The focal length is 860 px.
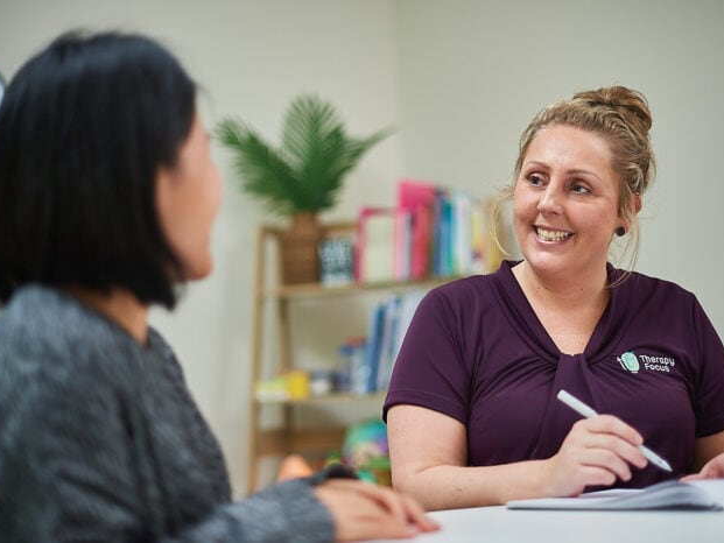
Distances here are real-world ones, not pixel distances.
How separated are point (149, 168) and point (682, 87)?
49.9 inches

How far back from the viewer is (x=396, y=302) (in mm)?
3426

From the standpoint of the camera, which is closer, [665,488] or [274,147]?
[665,488]

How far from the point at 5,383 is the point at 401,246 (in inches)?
112

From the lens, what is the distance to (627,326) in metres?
1.42

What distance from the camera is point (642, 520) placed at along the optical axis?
34.7 inches

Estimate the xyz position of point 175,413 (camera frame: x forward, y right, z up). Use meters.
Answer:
(0.72, -0.16, -0.12)

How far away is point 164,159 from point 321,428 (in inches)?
128

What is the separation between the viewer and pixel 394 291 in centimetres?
384

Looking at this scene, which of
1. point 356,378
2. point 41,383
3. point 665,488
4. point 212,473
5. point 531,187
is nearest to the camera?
point 41,383

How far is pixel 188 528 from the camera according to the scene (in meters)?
0.67

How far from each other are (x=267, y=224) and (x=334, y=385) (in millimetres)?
755

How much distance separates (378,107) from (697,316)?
8.96ft

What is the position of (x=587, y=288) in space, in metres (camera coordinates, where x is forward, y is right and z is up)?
(1.48, 0.39, -0.03)

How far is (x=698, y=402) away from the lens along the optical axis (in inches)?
55.5

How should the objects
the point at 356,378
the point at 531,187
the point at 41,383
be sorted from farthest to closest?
the point at 356,378 > the point at 531,187 > the point at 41,383

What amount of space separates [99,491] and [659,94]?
1.36 m

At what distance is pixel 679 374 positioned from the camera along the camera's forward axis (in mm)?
1389

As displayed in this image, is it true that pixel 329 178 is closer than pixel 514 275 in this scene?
No

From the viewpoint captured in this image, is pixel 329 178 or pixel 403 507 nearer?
pixel 403 507

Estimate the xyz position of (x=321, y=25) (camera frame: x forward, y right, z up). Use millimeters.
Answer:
(3964, -187, 1132)

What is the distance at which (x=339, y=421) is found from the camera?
3875 millimetres

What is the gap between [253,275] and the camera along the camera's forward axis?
12.5 ft
